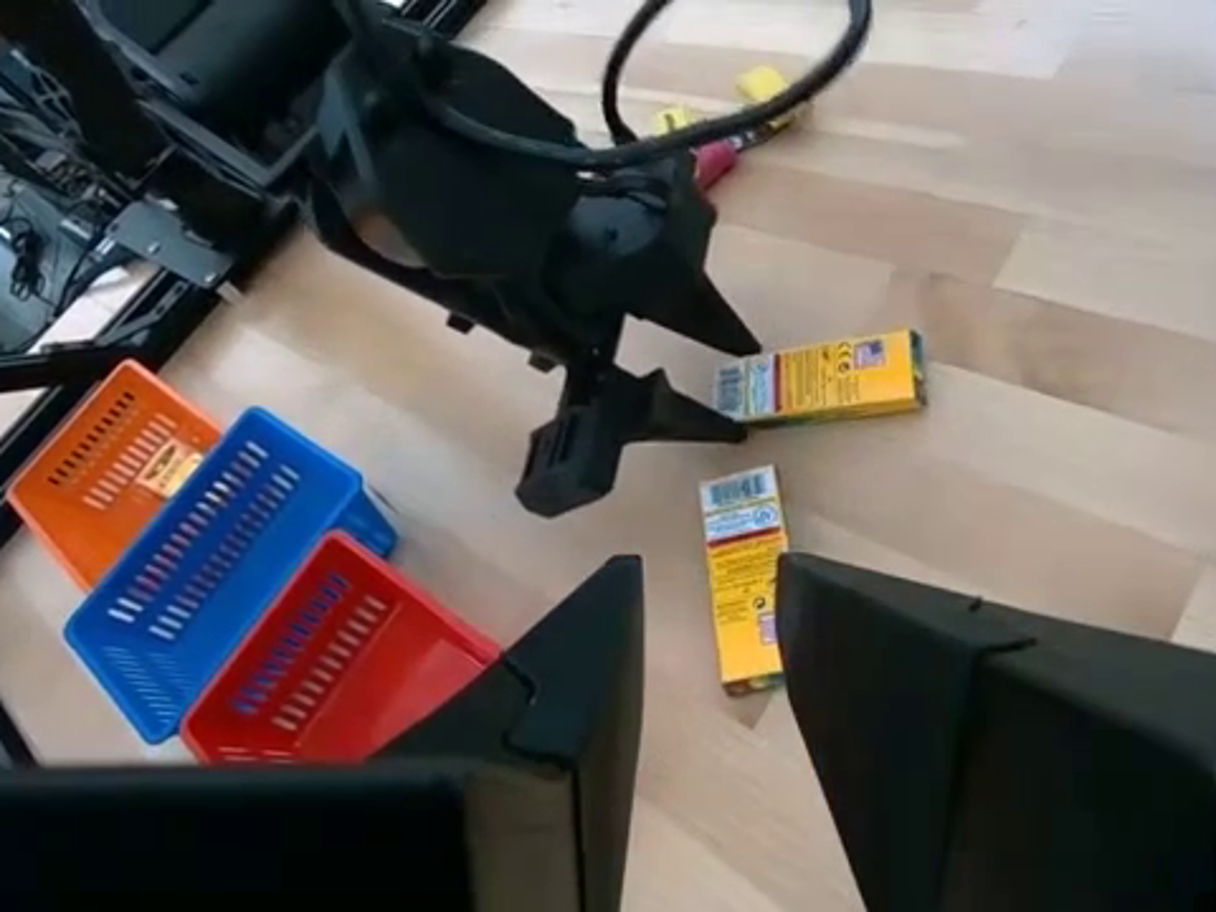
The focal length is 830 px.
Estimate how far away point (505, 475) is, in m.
0.444
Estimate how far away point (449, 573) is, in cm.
42.5
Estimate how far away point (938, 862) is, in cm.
6.4
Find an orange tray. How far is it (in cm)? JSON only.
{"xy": [92, 490], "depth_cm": 52.4}
